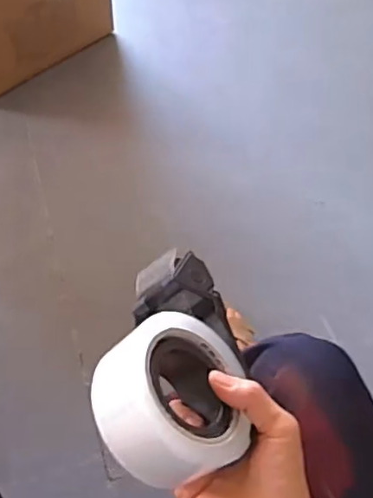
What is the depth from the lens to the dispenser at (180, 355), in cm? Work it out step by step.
Edges: (171, 249), (169, 490)
Real span across the view ≈ 18.4 cm
Apparent span = √((171 − 169)² + (490 − 249)²) = 241 px
Focal length ≈ 560 px
Distance from the camera = focal length × real span / apparent span = 560 × 18.4 / 241 = 42.8 cm
